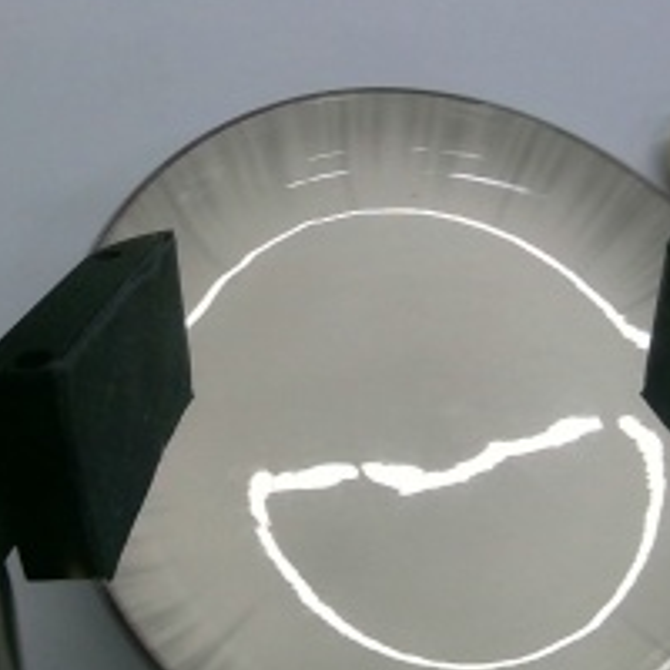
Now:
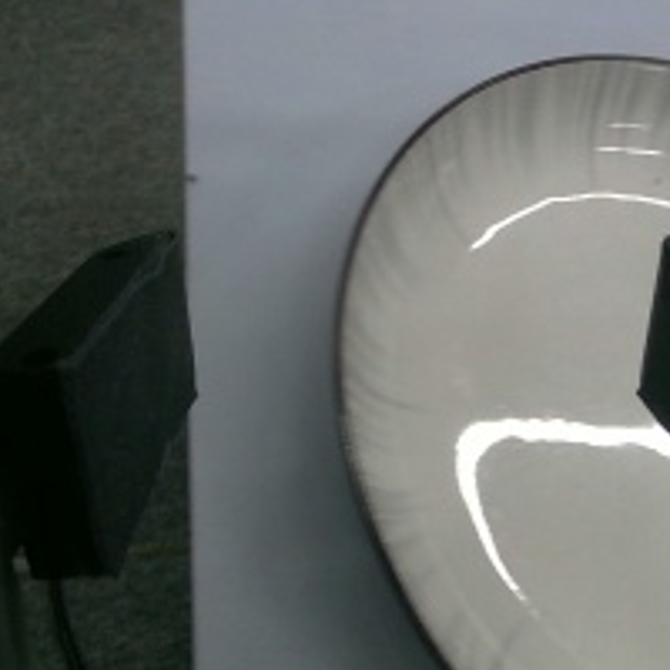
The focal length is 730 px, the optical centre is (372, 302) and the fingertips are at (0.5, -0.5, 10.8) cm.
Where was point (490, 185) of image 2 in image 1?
[244, 216]
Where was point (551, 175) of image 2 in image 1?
[307, 200]
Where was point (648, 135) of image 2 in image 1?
[399, 155]
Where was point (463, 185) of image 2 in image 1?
[215, 219]
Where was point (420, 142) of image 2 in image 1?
[154, 186]
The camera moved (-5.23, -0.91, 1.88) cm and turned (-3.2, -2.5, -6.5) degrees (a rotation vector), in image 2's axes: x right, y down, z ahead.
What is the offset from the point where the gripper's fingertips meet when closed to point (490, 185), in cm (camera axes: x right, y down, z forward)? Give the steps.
Match in image 1: (244, 216)
Lens distortion: small
Without the rotation = (244, 216) rotated by (3.2, 2.5, 6.5) degrees = (288, 163)
Parallax in x = 288 − 490 = -202 px
Pixels from centre = 288 − 372 = -84 px
Depth = (focal length × move right − pixels from centre × move ahead) / parallax = (730 × (-5.23) − (-84) × 1.88) / (-202) = (-3817.9 − (-157.92)) / (-202) = -3659.98 / (-202) = 18.1 cm
Right of the camera = (x − centre x) × depth / focal length = (490 − 372) × 18.1 / 730 = 2.9 cm
Down from the camera = (y − centre y) × depth / focal length = (185 − 302) × 18.1 / 730 = -2.9 cm
From the fingertips = (right, down, depth) − fingertips = (2.9, -2.9, 18.1) − (0.5, -0.5, 10.8) = (2.4, -2.4, 7.3) cm
Would closing now pinch that exact spot? no
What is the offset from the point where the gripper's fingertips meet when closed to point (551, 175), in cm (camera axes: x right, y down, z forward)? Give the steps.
Match in image 1: (307, 200)
Lens distortion: small
Without the rotation = (307, 200) rotated by (3.2, 2.5, 6.5) degrees = (353, 153)
Parallax in x = 353 − 551 = -198 px
Pixels from centre = 353 − 372 = -19 px
Depth = (focal length × move right − pixels from centre × move ahead) / parallax = (730 × (-5.23) − (-19) × 1.88) / (-198) = (-3817.9 − (-35.72)) / (-198) = -3782.18 / (-198) = 19.1 cm
Right of the camera = (x − centre x) × depth / focal length = (551 − 372) × 19.1 / 730 = 4.7 cm
Down from the camera = (y − centre y) × depth / focal length = (175 − 302) × 19.1 / 730 = -3.3 cm
From the fingertips = (right, down, depth) − fingertips = (4.7, -3.3, 19.1) − (0.5, -0.5, 10.8) = (4.2, -2.8, 8.3) cm
Would closing now pinch that exact spot? no
